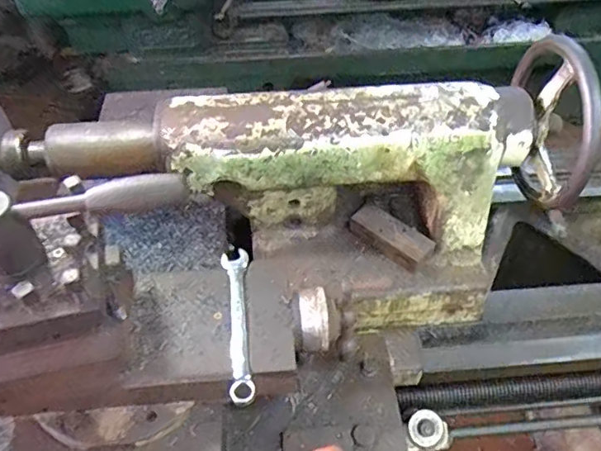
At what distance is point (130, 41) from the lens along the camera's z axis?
79.09 inches

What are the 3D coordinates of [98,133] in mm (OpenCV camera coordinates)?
(-240, -109, 636)

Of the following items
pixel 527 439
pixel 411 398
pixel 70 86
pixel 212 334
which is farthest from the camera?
pixel 70 86

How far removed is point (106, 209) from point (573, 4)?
7.029 ft

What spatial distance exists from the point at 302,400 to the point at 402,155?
31.3 cm

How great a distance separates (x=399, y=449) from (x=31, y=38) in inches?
94.92

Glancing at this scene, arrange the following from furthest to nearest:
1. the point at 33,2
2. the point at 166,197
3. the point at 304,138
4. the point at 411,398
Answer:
the point at 33,2 > the point at 411,398 > the point at 304,138 > the point at 166,197

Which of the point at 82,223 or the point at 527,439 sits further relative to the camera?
the point at 527,439

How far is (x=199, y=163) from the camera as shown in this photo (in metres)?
0.622

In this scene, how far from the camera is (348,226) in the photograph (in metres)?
0.746

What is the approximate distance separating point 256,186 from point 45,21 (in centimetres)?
185.0

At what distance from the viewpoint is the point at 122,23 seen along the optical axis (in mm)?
1953

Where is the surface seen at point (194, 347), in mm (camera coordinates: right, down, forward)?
(-109, 125, 550)

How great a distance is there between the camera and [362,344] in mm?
677

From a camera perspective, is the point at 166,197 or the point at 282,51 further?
the point at 282,51

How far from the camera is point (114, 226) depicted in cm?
70.7

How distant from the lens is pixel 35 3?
1895 millimetres

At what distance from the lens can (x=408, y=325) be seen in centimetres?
73.9

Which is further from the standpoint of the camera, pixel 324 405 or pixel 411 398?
pixel 411 398

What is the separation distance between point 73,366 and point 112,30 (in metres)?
1.749

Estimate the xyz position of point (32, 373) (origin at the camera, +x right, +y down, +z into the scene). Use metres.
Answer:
(-0.251, 0.139, 0.502)

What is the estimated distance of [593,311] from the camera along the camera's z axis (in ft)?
2.498

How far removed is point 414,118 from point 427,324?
0.294 meters
